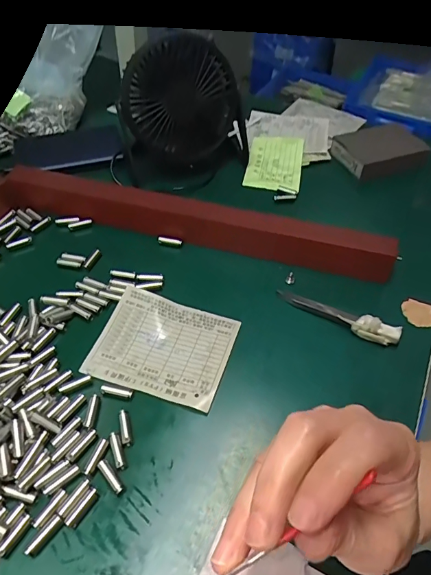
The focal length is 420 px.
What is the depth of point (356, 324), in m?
0.353
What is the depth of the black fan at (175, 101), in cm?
46.8
